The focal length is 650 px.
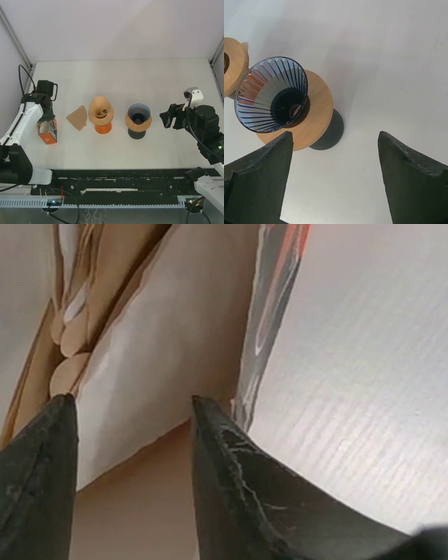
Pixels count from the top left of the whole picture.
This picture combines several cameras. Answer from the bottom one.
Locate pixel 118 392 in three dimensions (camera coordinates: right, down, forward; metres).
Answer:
(-0.029, 0.000, 0.175)

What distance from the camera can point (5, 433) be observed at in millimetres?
161

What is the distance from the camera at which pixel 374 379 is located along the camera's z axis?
27.0cm

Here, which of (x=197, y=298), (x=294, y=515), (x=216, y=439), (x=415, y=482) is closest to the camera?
(x=294, y=515)

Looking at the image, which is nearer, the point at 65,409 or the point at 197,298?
the point at 65,409

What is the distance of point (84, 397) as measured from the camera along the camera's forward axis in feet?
0.549

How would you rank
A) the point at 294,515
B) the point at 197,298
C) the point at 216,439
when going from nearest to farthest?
the point at 294,515
the point at 216,439
the point at 197,298

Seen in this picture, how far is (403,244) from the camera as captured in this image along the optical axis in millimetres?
244

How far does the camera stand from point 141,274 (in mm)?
163

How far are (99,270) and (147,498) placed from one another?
0.238 feet

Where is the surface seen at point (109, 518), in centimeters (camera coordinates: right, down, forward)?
(-3.3, 3.6, 18.7)

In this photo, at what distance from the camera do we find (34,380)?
162mm

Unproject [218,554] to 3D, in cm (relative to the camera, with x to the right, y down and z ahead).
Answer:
(-0.1, 2.3, 9.4)

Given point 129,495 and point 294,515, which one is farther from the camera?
point 129,495

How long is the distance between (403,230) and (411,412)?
0.244 feet

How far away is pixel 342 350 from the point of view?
267mm

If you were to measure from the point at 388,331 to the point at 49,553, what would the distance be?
0.627 ft

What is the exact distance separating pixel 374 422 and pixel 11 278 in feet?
0.589

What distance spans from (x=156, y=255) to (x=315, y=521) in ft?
0.328

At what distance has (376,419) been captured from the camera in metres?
0.278

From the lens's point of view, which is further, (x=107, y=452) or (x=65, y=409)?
(x=107, y=452)

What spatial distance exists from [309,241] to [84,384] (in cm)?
12.1

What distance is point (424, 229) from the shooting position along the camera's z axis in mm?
240
